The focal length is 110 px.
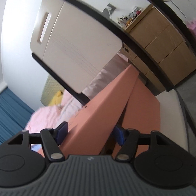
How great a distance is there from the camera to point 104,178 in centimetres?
4.2

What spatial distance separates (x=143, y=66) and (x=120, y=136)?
721 millimetres

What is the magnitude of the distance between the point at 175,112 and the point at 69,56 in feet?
1.203

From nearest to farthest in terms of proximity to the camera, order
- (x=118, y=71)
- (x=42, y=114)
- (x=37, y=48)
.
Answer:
1. (x=37, y=48)
2. (x=118, y=71)
3. (x=42, y=114)

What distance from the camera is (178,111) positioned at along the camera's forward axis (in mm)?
212

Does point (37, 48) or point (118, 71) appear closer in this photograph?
point (37, 48)

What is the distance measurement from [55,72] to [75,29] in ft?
0.723

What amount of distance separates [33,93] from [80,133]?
100.95 inches

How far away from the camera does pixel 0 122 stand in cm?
206.5

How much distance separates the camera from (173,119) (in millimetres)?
211

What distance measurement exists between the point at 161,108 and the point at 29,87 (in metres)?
2.525

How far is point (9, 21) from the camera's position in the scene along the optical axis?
3.788 ft

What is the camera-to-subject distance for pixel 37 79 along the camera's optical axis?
1.851 metres

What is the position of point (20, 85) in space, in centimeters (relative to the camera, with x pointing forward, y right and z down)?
(226.6, -187.6, -29.8)

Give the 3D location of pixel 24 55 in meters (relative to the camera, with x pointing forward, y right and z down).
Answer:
(1.573, -1.289, -0.763)

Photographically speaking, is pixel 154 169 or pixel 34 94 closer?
pixel 154 169

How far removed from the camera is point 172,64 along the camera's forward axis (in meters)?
0.630

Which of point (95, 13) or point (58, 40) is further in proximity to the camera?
point (58, 40)

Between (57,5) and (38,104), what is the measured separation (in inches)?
101.72

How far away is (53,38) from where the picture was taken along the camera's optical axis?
1.128ft

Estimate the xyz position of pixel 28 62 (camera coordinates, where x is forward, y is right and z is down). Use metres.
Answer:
(1.646, -1.213, -0.642)

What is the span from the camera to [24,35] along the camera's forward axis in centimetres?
129.5

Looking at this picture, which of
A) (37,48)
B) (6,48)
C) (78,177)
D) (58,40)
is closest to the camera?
(78,177)
